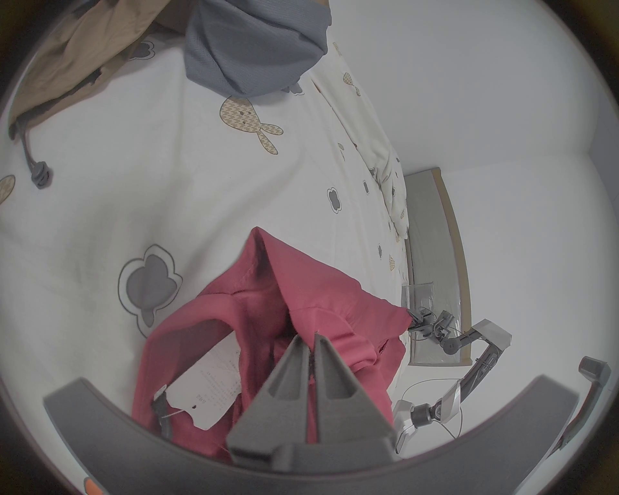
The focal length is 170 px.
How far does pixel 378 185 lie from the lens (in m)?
0.635

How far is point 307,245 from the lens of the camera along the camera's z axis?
195 millimetres

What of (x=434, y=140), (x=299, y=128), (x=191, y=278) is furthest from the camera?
(x=434, y=140)

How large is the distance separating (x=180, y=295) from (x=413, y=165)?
63.20 inches

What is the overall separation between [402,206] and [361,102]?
0.465 metres

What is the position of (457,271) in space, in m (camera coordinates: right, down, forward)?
(0.984, 0.152, 0.875)

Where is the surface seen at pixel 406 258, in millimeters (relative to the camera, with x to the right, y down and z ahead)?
(664, 73, 1048)

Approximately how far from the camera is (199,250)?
96 millimetres

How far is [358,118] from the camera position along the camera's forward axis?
0.424 meters

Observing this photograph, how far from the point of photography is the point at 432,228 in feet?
3.426

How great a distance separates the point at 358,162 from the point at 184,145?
48.0 cm

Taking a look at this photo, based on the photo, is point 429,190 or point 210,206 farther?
point 429,190

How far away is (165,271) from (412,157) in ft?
5.006

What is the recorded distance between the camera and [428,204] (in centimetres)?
109.6

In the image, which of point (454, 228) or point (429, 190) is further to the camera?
point (429, 190)

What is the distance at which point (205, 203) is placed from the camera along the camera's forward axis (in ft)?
0.341

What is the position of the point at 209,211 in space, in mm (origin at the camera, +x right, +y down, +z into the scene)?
(-70, -26, 106)

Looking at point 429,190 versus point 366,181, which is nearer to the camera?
point 366,181

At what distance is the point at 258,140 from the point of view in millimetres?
155

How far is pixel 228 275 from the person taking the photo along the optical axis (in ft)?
0.350

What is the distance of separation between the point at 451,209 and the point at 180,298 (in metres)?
1.525

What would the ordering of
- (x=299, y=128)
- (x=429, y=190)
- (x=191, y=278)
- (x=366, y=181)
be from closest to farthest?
(x=191, y=278), (x=299, y=128), (x=366, y=181), (x=429, y=190)

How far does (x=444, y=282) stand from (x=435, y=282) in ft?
0.186
